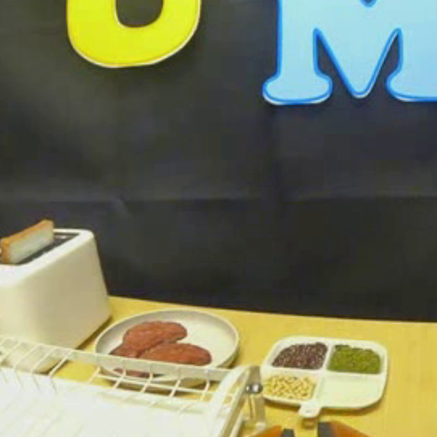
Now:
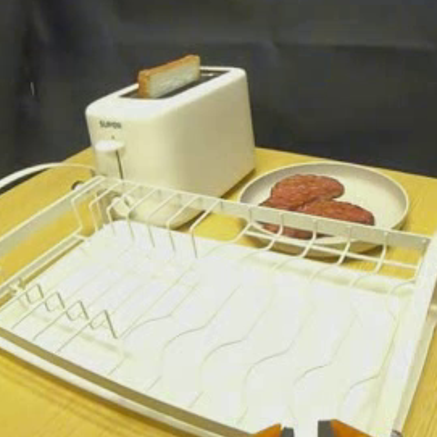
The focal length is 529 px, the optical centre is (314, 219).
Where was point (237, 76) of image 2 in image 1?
[86, 238]
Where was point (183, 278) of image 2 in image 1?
[48, 412]
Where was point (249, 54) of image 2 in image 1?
[101, 210]
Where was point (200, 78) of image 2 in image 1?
[55, 241]
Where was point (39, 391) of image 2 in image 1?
out of view
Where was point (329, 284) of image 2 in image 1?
[164, 411]
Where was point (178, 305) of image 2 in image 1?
[45, 434]
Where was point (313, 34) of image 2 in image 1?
[153, 187]
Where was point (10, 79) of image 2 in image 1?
out of view
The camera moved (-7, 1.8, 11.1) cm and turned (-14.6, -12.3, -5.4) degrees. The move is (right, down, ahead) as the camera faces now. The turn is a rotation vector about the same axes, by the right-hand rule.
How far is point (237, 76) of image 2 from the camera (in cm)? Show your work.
In image 1: (86, 238)
Lens distortion: too large to triangulate
Estimated depth: about 65.8 cm
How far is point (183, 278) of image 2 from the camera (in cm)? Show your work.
In image 1: (48, 412)
Lens distortion: too large to triangulate
Estimated depth: about 49.1 cm
